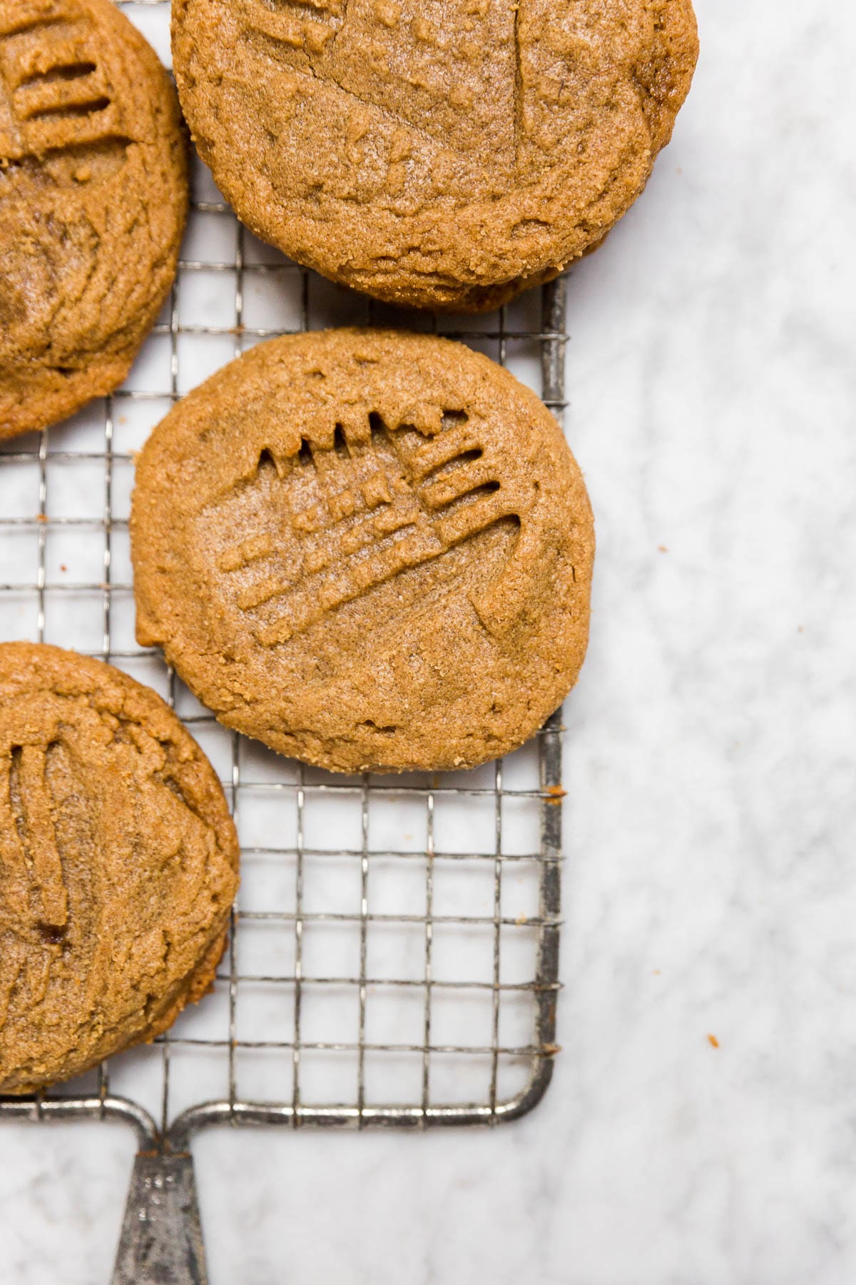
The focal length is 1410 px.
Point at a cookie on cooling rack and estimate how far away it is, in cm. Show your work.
Position in the image: (366, 550)
Opposite edges: (150, 442), (581, 662)
Size in pixels = √((581 − 150)² + (662 − 442)²) = 484 px
Physical size ≈ 8.2 cm
Distance = focal length × physical size / size in pixels = 1410 × 8.2 / 484 = 23.9 cm
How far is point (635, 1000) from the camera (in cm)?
26.5
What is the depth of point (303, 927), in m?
0.26
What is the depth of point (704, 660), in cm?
26.4
